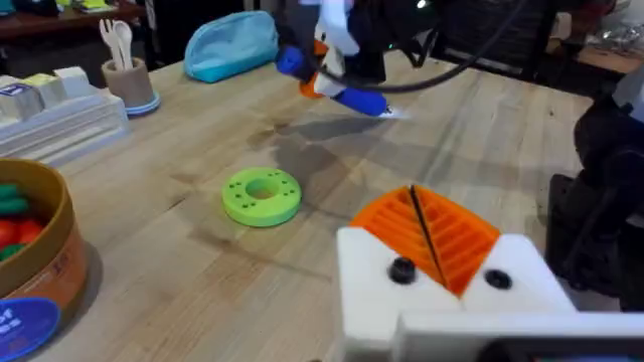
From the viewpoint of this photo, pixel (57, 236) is 252 millimetres away.
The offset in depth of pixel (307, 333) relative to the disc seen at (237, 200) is -94 millimetres.
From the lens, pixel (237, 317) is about 310 millimetres away.
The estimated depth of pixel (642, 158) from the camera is 321 millimetres.
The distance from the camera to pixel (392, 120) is 620 millimetres.
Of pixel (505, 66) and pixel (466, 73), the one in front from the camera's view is pixel (466, 73).
